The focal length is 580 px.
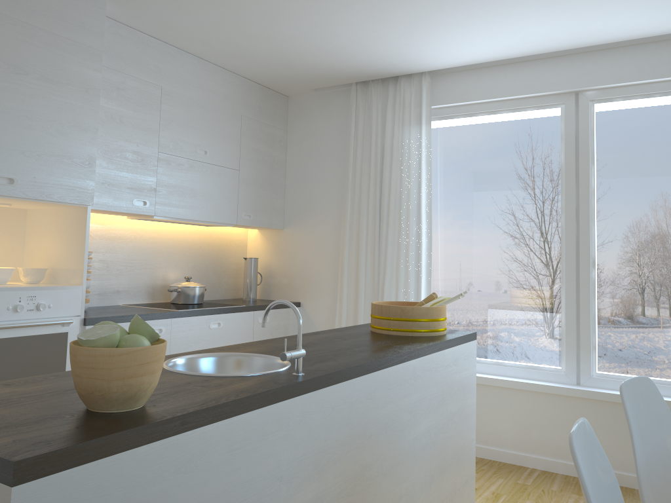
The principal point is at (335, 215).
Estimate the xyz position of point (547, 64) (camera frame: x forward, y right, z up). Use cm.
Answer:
(391, 143, 101)

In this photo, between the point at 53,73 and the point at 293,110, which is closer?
the point at 53,73

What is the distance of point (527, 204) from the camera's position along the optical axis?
13.1ft

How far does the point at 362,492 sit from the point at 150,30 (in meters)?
2.98

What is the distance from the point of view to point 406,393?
2.22 meters

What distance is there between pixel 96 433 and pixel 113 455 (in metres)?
0.05

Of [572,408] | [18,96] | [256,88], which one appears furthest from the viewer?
[256,88]

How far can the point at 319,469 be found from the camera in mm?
1690

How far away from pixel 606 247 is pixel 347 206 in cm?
185

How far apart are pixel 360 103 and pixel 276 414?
339 centimetres

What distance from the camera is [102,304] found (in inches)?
151

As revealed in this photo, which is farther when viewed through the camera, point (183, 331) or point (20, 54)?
point (183, 331)

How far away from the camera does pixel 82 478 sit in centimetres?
103

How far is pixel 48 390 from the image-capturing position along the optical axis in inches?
55.8

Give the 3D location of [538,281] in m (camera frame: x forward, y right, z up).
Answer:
(3.91, 1.37, -0.45)

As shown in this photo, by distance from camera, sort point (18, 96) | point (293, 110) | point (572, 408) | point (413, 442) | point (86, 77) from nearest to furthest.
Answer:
point (413, 442) → point (18, 96) → point (86, 77) → point (572, 408) → point (293, 110)

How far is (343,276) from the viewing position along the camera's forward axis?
449cm

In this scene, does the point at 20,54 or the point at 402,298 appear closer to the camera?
the point at 20,54

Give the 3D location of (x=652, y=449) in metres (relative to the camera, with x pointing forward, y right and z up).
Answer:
(2.05, 1.12, -0.83)

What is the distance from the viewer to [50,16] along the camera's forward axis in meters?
2.93

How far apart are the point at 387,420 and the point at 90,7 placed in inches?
103

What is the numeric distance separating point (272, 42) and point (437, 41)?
107 centimetres

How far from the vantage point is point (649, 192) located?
3.61 m
